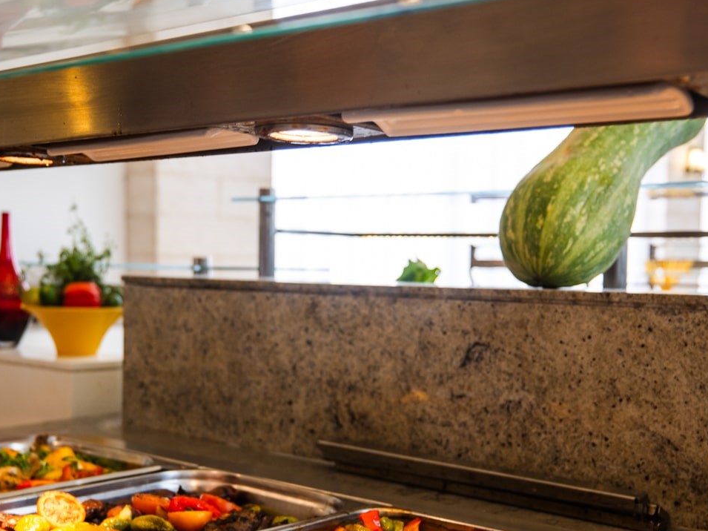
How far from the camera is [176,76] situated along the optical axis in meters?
0.98

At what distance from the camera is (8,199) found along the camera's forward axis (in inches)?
242

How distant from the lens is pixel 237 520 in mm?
1478

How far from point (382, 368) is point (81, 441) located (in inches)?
25.3

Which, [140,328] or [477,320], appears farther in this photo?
[140,328]

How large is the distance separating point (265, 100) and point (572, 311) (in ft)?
2.67

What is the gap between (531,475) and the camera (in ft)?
5.39

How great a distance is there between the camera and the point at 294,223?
2838mm

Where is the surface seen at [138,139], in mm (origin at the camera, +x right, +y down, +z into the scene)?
(-225, -130, 1108)

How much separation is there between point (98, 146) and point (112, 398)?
145 centimetres

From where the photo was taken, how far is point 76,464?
6.01 ft

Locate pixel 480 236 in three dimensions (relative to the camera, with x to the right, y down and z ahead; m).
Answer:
(0.23, -0.05, 1.93)

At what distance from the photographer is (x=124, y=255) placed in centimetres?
684

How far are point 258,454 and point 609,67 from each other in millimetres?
1429

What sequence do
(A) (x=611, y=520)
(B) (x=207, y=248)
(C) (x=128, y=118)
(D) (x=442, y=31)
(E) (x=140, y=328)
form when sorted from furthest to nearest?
(B) (x=207, y=248)
(E) (x=140, y=328)
(A) (x=611, y=520)
(C) (x=128, y=118)
(D) (x=442, y=31)

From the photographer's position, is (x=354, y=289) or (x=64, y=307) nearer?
(x=354, y=289)

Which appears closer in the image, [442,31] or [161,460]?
[442,31]

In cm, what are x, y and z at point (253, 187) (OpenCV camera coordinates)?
(-67, -52, 713)

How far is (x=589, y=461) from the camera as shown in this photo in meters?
1.58

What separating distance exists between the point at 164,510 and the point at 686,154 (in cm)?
800

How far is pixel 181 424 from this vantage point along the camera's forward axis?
7.19 ft

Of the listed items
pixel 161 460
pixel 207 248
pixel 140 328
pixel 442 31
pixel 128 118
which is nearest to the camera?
pixel 442 31

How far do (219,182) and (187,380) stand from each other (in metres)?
4.89
